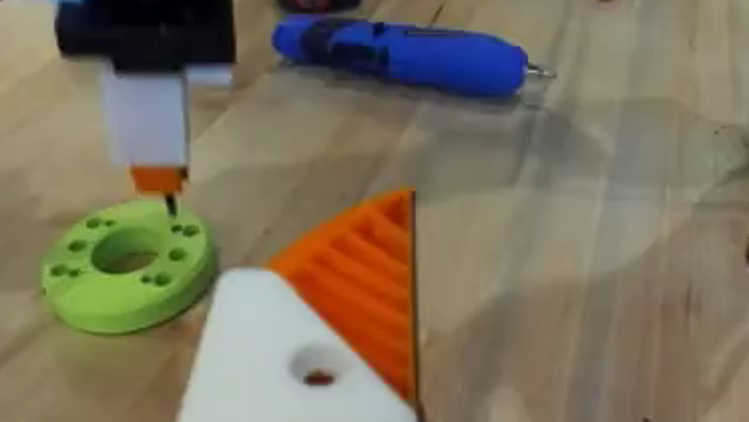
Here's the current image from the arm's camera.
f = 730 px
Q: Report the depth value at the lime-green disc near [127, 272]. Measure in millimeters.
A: 409 mm
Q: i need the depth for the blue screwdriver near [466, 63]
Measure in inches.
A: 21.1 in
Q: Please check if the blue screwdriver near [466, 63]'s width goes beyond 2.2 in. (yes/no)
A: no
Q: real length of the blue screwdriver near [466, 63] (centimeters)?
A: 22.5 cm
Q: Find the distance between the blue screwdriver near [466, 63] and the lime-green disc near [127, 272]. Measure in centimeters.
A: 27.5 cm
